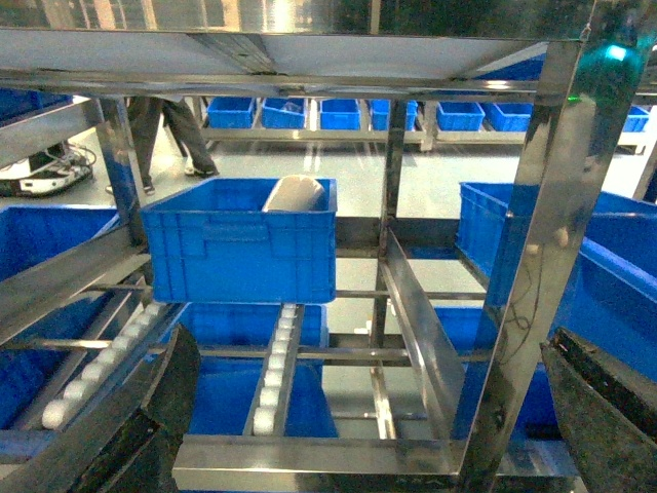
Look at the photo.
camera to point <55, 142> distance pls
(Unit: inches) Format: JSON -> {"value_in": 31.5}
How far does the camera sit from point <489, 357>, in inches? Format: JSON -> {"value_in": 12.9}
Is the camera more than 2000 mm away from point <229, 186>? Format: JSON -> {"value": false}
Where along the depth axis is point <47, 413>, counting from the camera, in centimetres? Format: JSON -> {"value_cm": 46.6}
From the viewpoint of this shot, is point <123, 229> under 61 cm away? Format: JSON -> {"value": false}
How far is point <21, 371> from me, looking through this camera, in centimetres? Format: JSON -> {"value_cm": 78.9}
